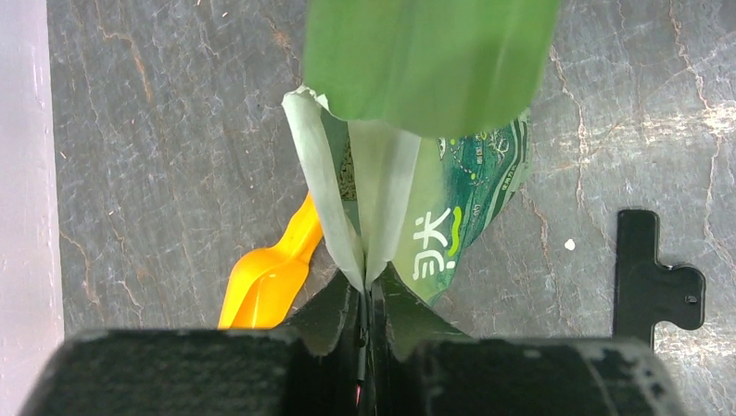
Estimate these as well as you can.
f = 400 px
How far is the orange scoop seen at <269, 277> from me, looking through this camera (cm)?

30.5 centimetres

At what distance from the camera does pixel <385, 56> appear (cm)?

8.2 centimetres

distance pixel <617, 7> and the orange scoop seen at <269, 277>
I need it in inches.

12.0 inches

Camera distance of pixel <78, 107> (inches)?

18.5 inches

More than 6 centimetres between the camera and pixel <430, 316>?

yes

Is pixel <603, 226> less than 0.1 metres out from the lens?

no

